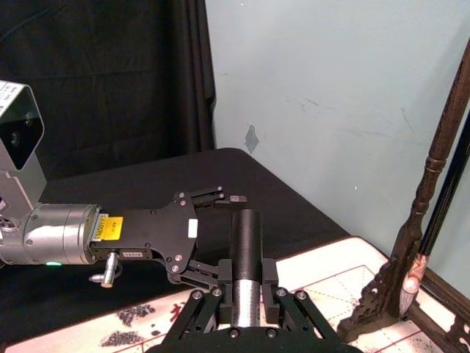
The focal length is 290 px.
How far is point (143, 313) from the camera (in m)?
0.342
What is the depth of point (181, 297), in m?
0.362
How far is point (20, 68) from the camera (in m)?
0.658
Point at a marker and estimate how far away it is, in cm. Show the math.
Location: (246, 251)
Endpoints: (232, 268), (261, 268)
Span in pixels = 261 − 232 = 29 px
True span ≈ 1.6 cm
Distance = focal length × true span ÷ span in pixels = 290 × 1.6 ÷ 29 = 16.0 cm
